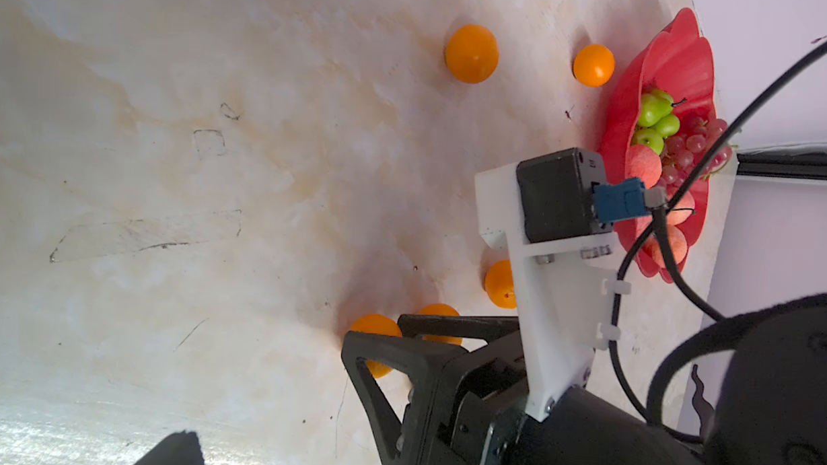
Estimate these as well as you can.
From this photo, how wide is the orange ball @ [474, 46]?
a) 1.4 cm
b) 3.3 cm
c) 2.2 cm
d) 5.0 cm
b
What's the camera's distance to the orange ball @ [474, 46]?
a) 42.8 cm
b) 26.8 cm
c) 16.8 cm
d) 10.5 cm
b
